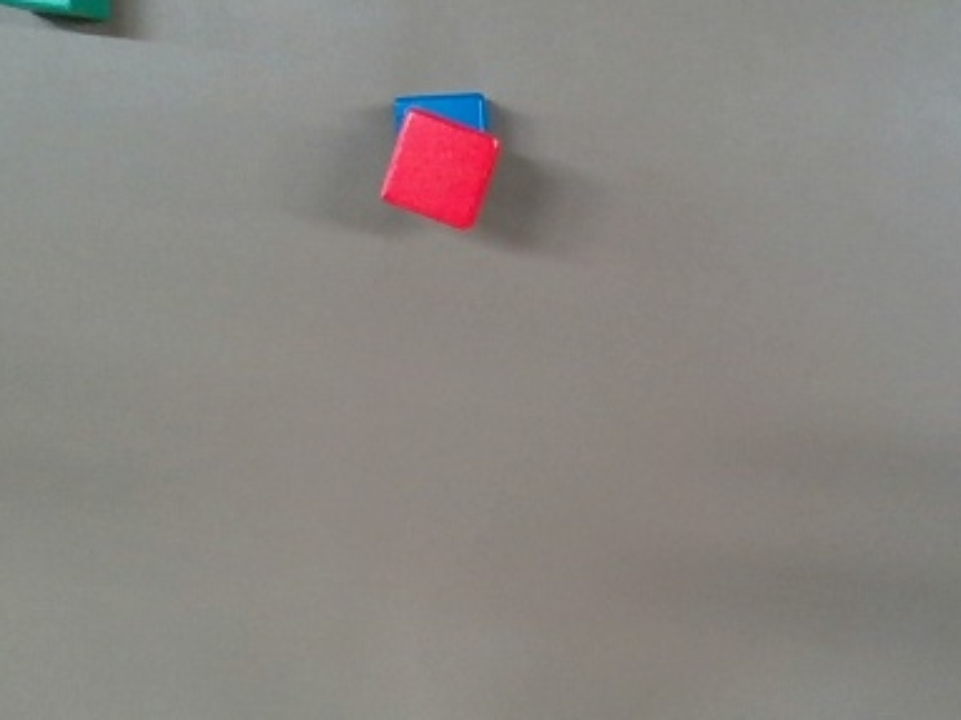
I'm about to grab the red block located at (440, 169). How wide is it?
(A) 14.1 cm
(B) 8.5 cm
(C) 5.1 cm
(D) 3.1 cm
(C) 5.1 cm
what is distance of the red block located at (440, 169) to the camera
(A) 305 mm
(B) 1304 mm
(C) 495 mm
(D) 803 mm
(C) 495 mm
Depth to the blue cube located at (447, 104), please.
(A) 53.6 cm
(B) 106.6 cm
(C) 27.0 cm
(A) 53.6 cm
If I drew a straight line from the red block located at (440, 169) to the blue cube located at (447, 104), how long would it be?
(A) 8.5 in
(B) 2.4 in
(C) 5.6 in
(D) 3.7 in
(B) 2.4 in
